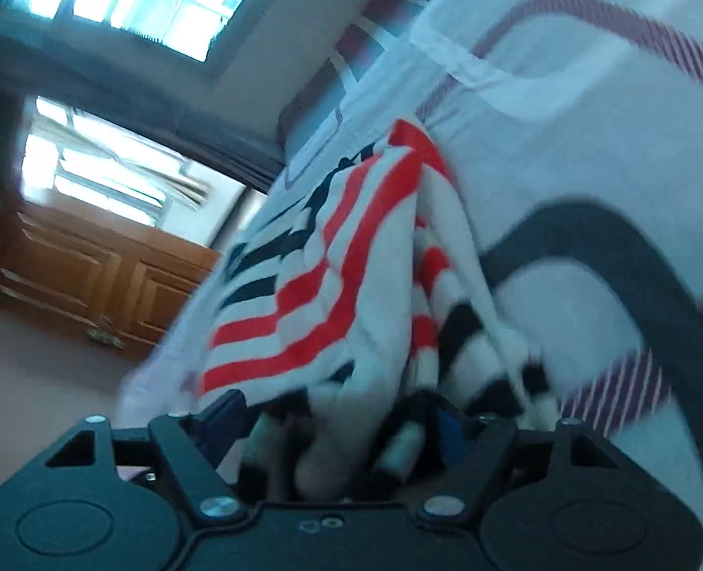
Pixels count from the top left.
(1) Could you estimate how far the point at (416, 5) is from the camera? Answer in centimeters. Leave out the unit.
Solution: 102.9
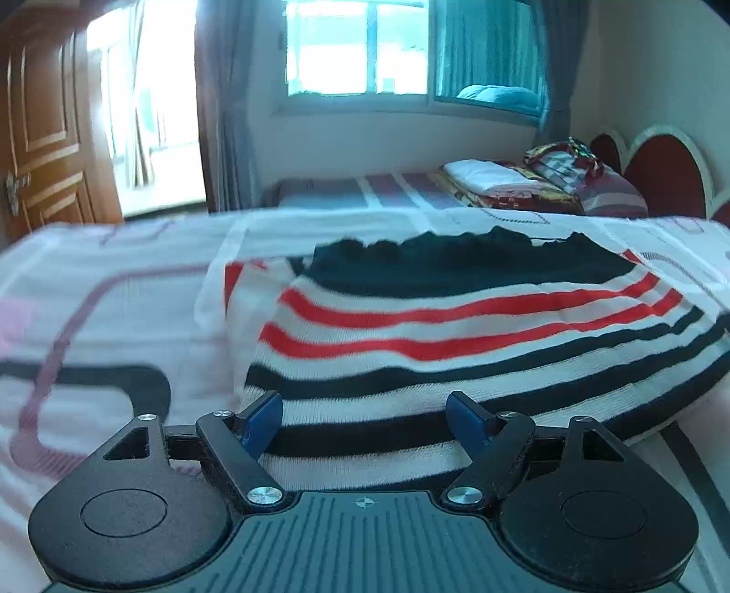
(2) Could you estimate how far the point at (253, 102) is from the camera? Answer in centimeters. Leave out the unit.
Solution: 143.3
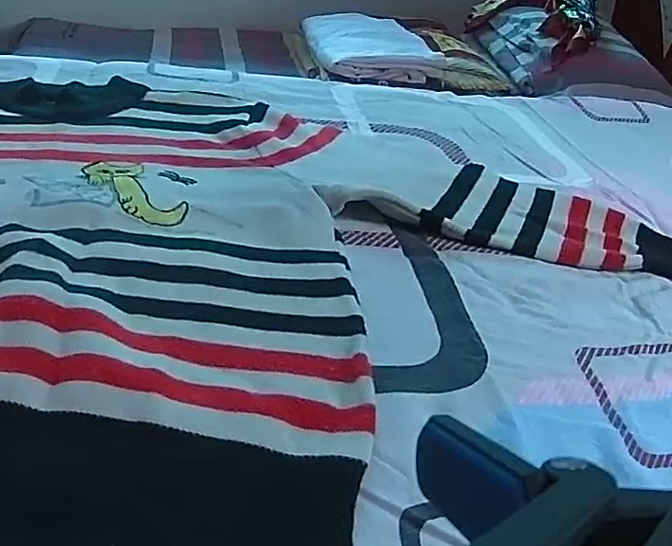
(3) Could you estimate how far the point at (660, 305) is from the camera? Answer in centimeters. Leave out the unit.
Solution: 51.6
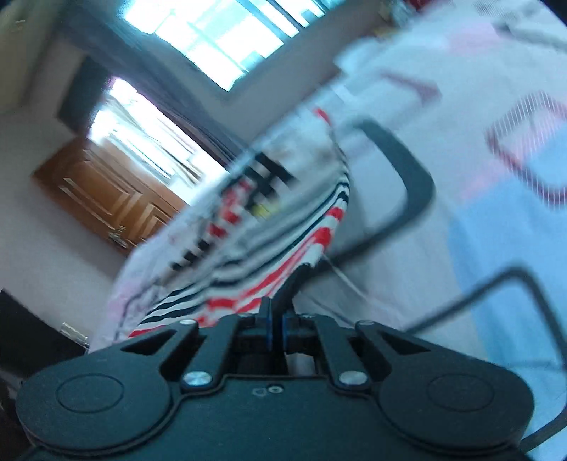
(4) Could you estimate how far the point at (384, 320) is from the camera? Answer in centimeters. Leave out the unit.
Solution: 16.9
